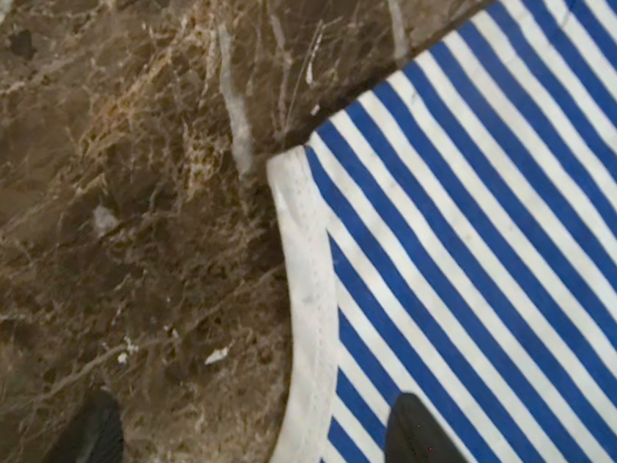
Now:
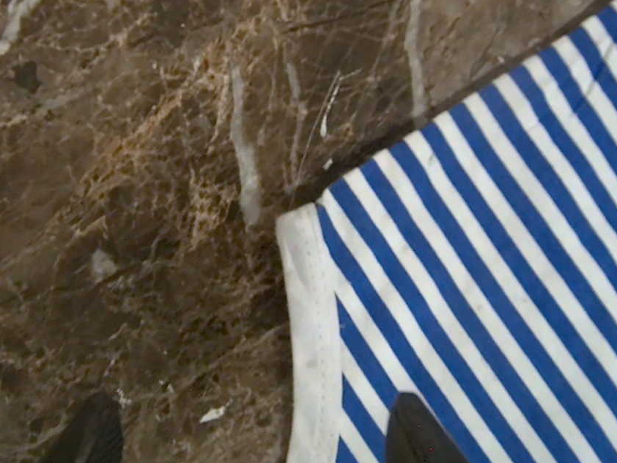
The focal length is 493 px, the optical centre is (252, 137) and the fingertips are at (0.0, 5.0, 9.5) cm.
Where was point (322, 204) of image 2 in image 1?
[310, 146]
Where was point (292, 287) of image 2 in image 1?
[285, 226]
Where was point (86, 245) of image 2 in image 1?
[87, 202]
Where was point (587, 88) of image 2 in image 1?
[562, 19]
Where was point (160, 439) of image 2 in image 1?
[168, 381]
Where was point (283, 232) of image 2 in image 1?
[273, 174]
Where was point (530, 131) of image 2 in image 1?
[508, 64]
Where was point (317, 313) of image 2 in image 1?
[311, 250]
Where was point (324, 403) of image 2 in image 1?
[322, 336]
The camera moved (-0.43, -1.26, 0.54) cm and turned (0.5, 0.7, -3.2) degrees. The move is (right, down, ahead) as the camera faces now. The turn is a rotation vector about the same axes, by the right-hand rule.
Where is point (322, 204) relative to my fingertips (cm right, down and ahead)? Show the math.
In image 1: (310, 146)
Lens distortion: small
Without the rotation = (310, 146) rotated by (-0.5, -0.7, 3.2) degrees = (303, 153)
Parallax in y = 153 − 204 = -51 px
Pixels from centre = 153 − 137 = 16 px
Depth = (focal length × move down − pixels from centre × move ahead) / parallax = (493 × (-1.26) − 16 × 0.54) / (-51) = (-621.18 − 8.64) / (-51) = -629.82 / (-51) = 12.3 cm
Right of the camera = (x − centre x) × depth / focal length = (322 − 252) × 12.3 / 493 = 1.7 cm
Down from the camera = (y − centre y) × depth / focal length = (204 − 137) × 12.3 / 493 = 1.7 cm
From the fingertips = (right, down, depth) − fingertips = (1.7, 1.7, 12.3) − (0.0, 5.0, 9.5) = (1.7, -3.3, 2.8) cm
Would the fingertips close on that exact spot? no
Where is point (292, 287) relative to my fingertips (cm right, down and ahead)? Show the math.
In image 1: (285, 226)
Lens distortion: small
Without the rotation = (285, 226) rotated by (-0.5, -0.7, 3.2) degrees = (274, 232)
Parallax in y = 232 − 287 = -55 px
Pixels from centre = 232 − 137 = 95 px
Depth = (focal length × move down − pixels from centre × move ahead) / parallax = (493 × (-1.26) − 95 × 0.54) / (-55) = (-621.18 − 51.3) / (-55) = -672.48 / (-55) = 12.2 cm
Right of the camera ≈ 1.0 cm
Down from the camera ≈ 3.5 cm
From the fingertips = (right, down, depth) − fingertips = (1.0, 3.5, 12.2) − (0.0, 5.0, 9.5) = (1.0, -1.5, 2.7) cm
Would the fingertips close on that exact spot? no
